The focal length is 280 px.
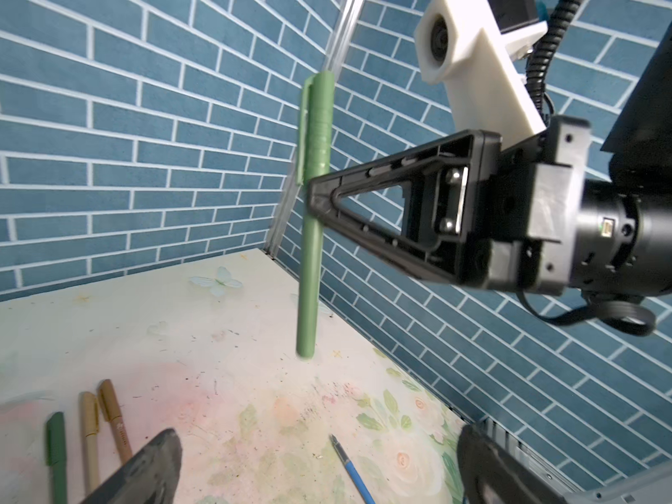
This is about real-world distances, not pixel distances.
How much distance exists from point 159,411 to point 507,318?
67.7 cm

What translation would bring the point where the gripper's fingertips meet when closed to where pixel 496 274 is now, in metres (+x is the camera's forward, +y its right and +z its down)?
(0.024, 0.069, -0.049)

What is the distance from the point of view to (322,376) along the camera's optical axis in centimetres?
55.3

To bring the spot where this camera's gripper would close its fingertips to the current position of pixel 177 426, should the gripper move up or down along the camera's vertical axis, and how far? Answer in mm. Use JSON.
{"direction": "down", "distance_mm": 168}

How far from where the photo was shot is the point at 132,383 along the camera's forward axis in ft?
1.25

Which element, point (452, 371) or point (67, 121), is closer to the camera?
point (67, 121)

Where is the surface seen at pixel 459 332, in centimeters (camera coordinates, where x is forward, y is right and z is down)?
(68.4, 29.0, 18.2)

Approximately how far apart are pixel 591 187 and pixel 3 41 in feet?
1.73

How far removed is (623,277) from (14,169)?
0.59 m

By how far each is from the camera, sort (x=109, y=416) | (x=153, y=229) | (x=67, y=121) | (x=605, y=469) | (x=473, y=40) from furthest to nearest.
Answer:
(x=605, y=469) → (x=153, y=229) → (x=67, y=121) → (x=109, y=416) → (x=473, y=40)

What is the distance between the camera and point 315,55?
2.225 feet

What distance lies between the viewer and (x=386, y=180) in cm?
13.6

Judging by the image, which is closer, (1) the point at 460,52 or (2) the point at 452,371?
(1) the point at 460,52

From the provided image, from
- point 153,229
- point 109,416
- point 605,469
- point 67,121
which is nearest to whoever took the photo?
point 109,416

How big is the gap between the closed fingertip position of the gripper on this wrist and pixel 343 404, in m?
0.48

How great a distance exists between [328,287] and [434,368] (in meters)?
0.35

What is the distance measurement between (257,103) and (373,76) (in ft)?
0.91

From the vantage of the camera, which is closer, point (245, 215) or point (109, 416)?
point (109, 416)

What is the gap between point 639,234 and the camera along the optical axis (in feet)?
0.40

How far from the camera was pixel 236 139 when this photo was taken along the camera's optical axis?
60.7cm

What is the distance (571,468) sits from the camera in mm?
611

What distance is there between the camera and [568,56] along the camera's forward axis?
52.9 centimetres

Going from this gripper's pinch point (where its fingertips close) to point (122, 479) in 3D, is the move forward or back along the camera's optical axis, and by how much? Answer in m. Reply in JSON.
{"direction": "back", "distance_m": 0.026}

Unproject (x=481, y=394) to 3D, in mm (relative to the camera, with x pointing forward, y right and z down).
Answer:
(680, 345, 321)

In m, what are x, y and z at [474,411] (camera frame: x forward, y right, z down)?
(0.693, 0.337, 0.369)

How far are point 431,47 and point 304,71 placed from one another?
0.59 metres

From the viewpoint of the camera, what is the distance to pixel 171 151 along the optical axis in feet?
1.65
